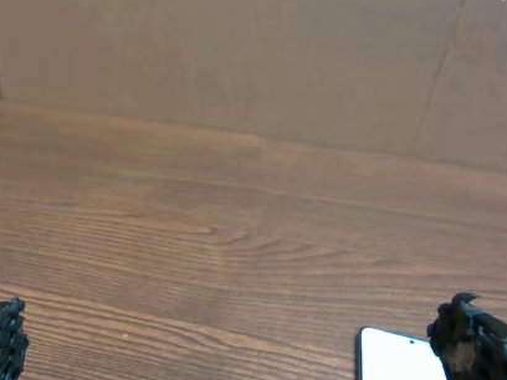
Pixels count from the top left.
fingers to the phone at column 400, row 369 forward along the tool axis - 0.123m
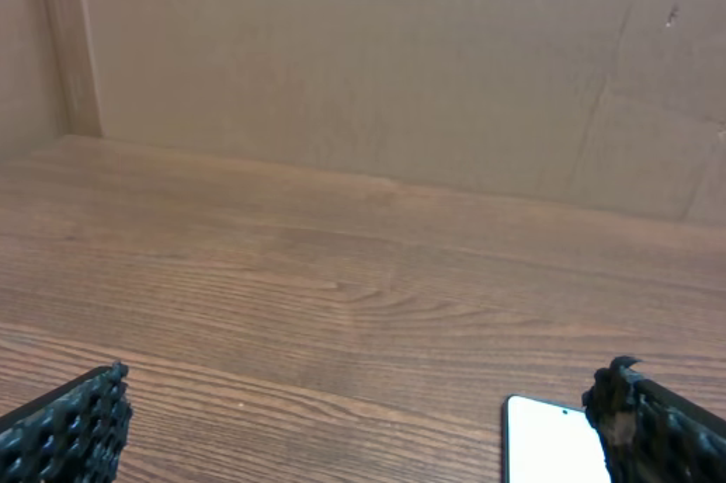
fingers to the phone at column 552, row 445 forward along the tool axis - 0.122m
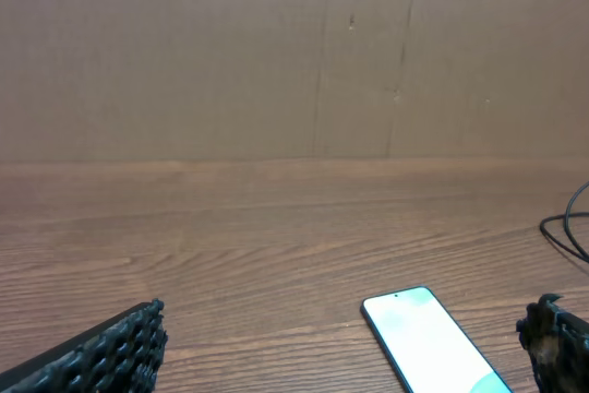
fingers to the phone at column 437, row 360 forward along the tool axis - 0.131m
